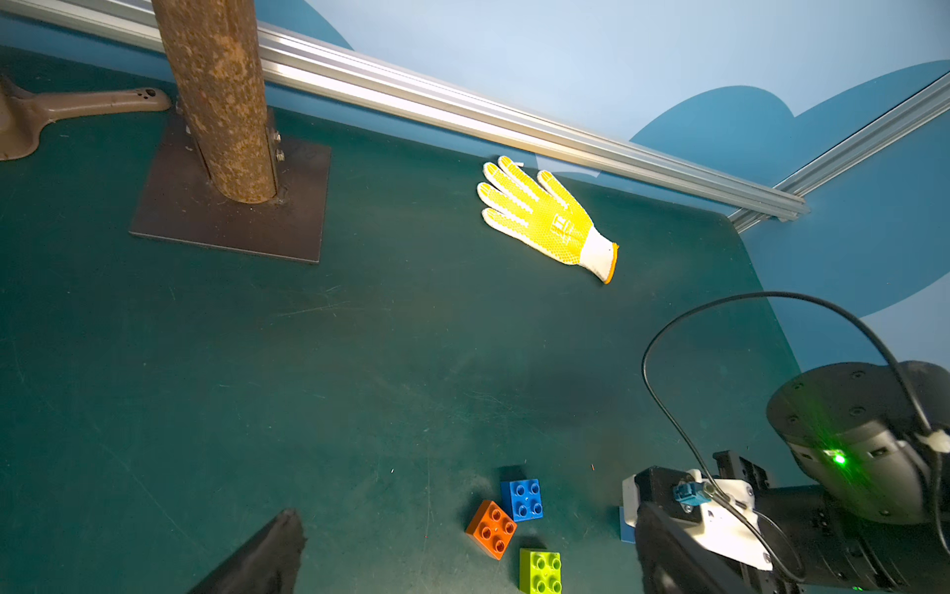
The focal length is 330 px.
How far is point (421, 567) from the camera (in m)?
0.269
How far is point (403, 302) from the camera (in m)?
0.344
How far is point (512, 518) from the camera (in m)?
0.296
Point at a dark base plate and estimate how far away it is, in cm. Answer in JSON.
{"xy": [186, 213], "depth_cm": 29.4}
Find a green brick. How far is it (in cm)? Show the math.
Pixel: (539, 562)
Edge pixels: (520, 571), (560, 571)
Span in pixels = 560 - 520 = 40 px
Actual span ≈ 3.6 cm
Depth = focal length * actual span / span in pixels = 330 * 3.6 / 40 = 29.7 cm
